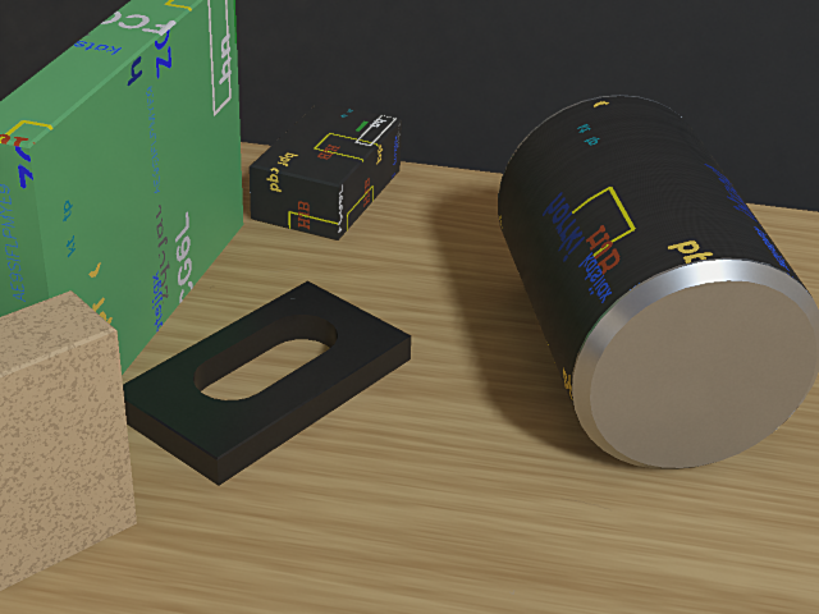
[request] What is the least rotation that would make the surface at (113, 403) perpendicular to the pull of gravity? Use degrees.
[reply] Approximately 90 degrees
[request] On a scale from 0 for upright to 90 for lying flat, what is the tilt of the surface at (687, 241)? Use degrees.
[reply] Approximately 81 degrees
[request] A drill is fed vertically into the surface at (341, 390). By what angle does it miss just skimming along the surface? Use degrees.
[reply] Approximately 0 degrees
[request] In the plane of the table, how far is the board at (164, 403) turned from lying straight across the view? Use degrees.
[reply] Approximately 49 degrees
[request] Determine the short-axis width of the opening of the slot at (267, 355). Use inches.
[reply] Approximately 0.9 in
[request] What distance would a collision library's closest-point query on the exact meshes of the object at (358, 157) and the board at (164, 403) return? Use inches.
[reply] Approximately 1.7 in
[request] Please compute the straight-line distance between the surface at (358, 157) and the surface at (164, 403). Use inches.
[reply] Approximately 5.7 in
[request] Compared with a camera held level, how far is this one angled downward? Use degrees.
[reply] Approximately 34 degrees
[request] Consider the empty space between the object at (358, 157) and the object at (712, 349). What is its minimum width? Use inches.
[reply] Approximately 2.5 in
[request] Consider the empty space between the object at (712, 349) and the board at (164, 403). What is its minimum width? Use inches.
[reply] Approximately 1.6 in
